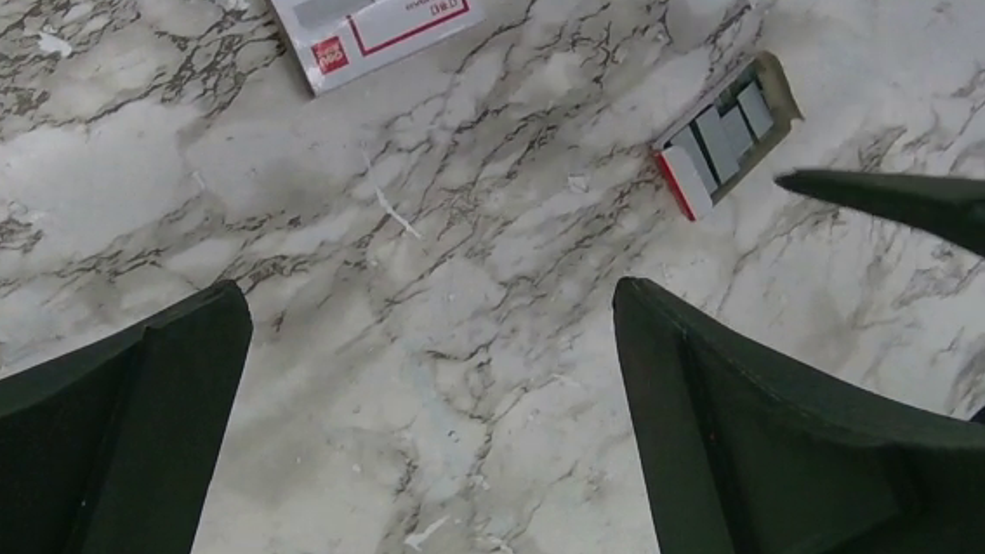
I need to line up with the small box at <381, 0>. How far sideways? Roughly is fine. 2 centimetres left
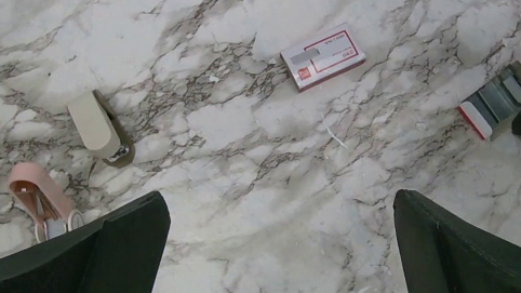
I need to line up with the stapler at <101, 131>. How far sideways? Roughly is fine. 14 centimetres left
